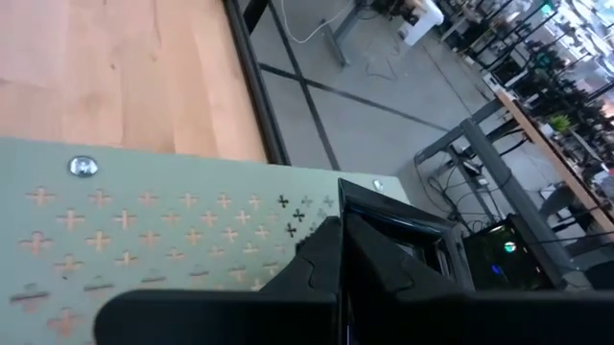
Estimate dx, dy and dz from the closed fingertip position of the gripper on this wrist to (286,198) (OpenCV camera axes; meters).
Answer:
(-0.022, -0.006, 0.055)

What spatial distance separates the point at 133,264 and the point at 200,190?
4.1cm

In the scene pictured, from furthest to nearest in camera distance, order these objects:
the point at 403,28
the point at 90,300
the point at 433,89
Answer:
the point at 403,28 → the point at 433,89 → the point at 90,300

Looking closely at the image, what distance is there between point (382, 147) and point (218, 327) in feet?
8.228

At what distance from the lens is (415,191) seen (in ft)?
7.859

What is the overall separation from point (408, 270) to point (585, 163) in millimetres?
2834

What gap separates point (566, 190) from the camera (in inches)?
85.49

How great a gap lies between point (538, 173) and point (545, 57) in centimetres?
323.4

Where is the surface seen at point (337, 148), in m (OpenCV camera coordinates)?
(0.194, -0.179, 2.089)

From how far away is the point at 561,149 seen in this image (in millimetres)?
2089

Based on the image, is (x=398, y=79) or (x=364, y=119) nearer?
(x=364, y=119)

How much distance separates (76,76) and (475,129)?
253.0 centimetres

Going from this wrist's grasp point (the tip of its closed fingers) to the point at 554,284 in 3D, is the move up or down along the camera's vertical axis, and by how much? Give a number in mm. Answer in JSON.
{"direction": "down", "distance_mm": 597}

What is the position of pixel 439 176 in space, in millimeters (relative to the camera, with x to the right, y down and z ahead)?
(1186, 19, 2797)

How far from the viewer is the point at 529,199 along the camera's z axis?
6.671 ft

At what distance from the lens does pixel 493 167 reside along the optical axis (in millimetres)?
2210

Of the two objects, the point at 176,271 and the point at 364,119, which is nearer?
the point at 176,271

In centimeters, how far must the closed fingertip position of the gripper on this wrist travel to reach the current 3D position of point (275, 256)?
4.5

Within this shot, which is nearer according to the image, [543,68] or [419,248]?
[419,248]

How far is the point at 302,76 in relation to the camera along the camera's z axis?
2.349 m

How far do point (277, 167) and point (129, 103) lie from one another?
23.5 centimetres

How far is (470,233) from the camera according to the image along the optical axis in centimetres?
225.4

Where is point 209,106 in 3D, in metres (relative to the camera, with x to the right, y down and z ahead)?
(-0.123, -0.085, 0.387)

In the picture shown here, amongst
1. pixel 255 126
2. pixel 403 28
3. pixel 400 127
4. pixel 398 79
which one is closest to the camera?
pixel 255 126

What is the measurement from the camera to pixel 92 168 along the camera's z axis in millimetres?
115

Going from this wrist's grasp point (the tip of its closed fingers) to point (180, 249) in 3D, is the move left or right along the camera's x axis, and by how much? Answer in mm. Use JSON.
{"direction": "left", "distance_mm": 59}

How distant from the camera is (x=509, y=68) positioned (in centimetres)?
538.8
